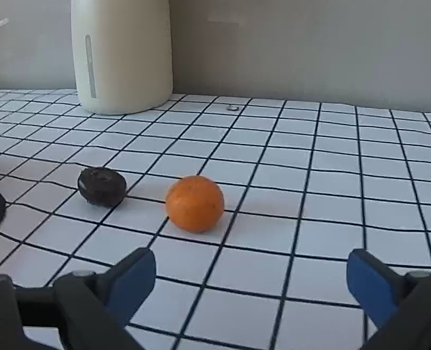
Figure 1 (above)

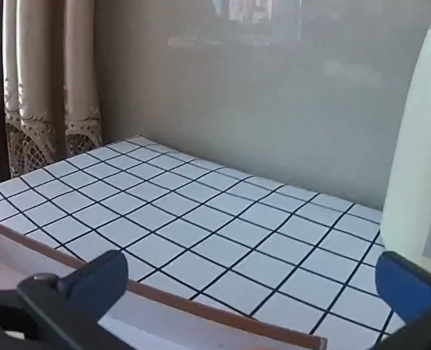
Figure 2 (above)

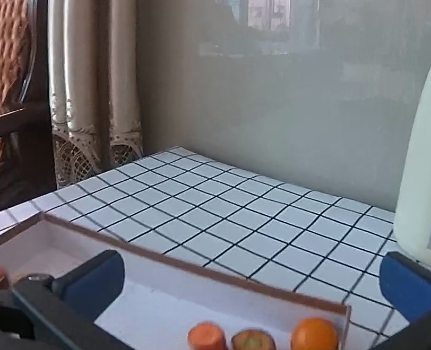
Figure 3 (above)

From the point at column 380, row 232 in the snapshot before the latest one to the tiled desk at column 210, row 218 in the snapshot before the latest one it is 18.1 centimetres.
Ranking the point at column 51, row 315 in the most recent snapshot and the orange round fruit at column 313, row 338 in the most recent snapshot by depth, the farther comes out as the orange round fruit at column 313, row 338 in the most recent snapshot.
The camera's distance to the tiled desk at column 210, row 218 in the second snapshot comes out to 42.1 centimetres.
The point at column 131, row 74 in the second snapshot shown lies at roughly 65.5 centimetres from the camera.
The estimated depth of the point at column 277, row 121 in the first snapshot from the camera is 44.8 centimetres.
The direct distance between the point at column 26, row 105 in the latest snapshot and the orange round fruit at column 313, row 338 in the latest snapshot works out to 76.7 centimetres.
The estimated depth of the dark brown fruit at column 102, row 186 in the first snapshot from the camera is 29.5 centimetres.
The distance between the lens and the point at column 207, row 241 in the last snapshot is 44.8 centimetres.
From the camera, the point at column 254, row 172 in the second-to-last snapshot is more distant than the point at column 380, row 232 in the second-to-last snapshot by 16.4 centimetres.
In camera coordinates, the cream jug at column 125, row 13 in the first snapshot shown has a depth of 43.4 centimetres.
